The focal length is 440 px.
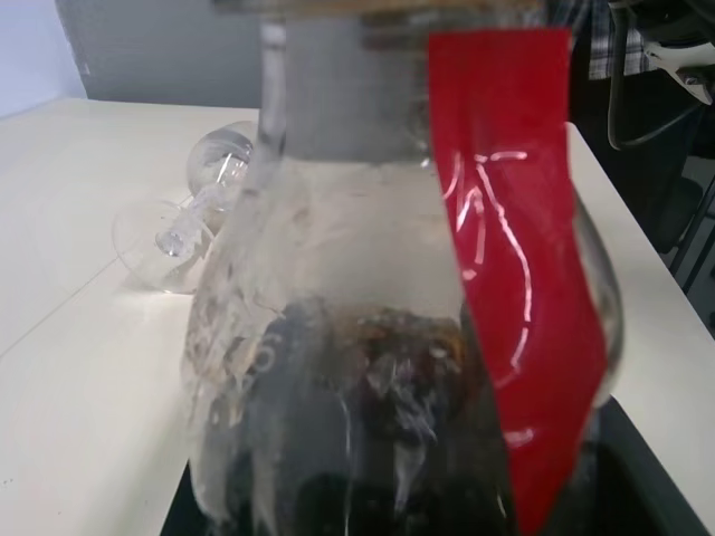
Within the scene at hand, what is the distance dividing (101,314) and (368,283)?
21.0cm

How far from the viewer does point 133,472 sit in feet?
0.643

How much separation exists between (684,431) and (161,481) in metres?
0.244

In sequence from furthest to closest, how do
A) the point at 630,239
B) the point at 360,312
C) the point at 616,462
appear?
the point at 630,239, the point at 360,312, the point at 616,462

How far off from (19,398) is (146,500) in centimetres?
10.5

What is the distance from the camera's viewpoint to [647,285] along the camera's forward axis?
11.94 inches

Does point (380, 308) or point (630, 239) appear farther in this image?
point (630, 239)

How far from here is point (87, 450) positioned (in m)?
0.205

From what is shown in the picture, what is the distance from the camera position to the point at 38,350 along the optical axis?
260 mm

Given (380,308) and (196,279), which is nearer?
(380,308)

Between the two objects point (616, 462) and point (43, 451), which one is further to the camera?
point (43, 451)

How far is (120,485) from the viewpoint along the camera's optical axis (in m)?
0.191

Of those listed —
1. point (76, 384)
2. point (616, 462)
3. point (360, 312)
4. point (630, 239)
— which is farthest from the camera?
point (630, 239)

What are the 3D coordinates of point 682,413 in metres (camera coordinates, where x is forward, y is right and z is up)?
(0.219, 0.159, -0.071)

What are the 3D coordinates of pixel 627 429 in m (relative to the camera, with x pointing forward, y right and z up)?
(0.066, 0.040, -0.024)

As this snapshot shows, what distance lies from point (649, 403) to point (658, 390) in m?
0.013

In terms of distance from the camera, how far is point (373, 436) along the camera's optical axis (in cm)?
9.6

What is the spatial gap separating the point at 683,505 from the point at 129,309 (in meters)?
0.302

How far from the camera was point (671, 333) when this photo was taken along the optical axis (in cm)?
26.6

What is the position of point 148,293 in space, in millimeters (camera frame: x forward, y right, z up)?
(301, -147, -15)

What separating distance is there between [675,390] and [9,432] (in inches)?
13.32

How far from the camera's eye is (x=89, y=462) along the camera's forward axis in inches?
7.85

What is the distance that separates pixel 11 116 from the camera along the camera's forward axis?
0.671m
